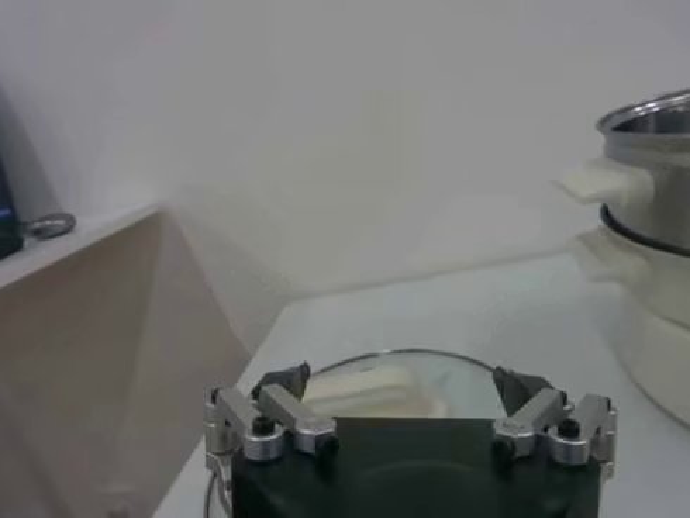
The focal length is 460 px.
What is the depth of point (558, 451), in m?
0.143
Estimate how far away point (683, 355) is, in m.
0.321
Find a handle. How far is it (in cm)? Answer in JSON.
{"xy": [610, 182], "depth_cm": 30.4}
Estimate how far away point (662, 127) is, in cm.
42.9
